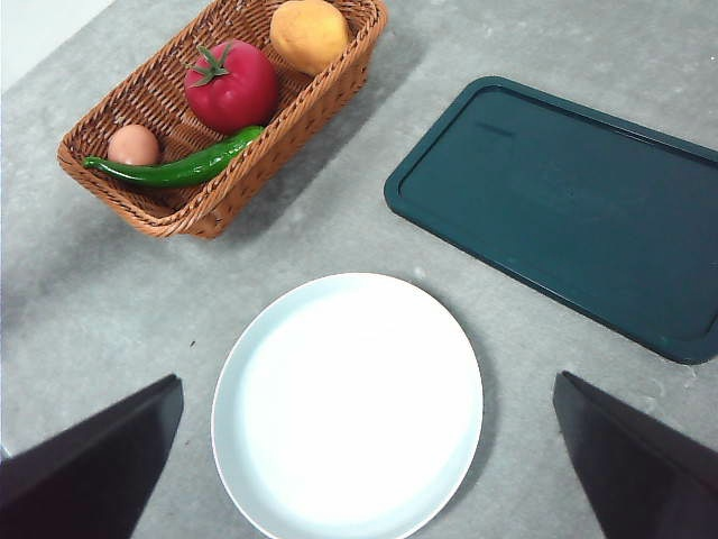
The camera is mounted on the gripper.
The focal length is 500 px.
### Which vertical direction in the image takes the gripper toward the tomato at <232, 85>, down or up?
up

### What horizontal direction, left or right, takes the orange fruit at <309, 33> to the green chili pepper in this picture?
left

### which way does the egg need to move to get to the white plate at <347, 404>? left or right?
right

